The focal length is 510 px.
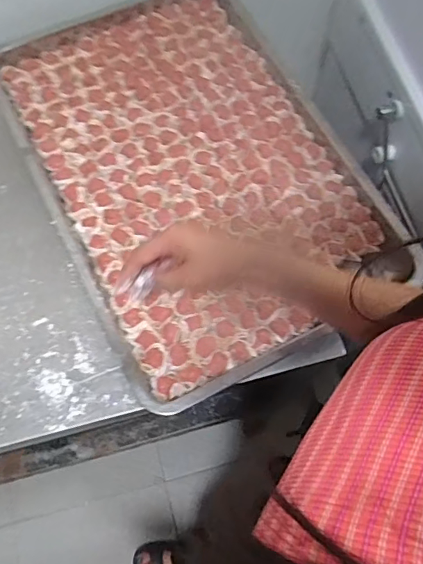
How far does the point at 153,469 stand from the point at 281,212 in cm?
89.7

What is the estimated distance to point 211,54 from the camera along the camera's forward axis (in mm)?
771

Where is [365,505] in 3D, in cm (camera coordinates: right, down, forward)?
(7.2, 10.5, 23.4)

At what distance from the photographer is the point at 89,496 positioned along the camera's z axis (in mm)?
1281

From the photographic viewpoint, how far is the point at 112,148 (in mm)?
706

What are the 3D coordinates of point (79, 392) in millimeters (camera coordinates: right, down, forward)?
(-160, 133, 604)

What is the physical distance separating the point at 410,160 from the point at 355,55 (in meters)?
0.229

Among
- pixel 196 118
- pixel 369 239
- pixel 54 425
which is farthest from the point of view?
pixel 196 118

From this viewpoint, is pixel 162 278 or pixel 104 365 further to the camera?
pixel 104 365

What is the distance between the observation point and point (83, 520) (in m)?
1.261

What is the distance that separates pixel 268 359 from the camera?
0.584 m

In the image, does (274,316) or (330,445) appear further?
(274,316)

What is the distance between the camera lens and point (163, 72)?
765 millimetres

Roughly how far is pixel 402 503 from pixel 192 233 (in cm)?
28.6

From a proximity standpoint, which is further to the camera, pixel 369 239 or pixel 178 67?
pixel 178 67

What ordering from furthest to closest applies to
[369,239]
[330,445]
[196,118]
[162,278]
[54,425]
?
[196,118], [369,239], [54,425], [162,278], [330,445]

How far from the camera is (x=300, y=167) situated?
2.278ft

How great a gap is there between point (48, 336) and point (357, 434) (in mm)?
456

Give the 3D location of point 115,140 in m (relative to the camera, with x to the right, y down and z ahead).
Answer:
(-0.133, -0.195, 0.710)

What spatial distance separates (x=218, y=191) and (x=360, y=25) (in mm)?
343

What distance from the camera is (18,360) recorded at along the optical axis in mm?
617

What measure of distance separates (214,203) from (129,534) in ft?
3.153

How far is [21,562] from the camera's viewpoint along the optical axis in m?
1.213
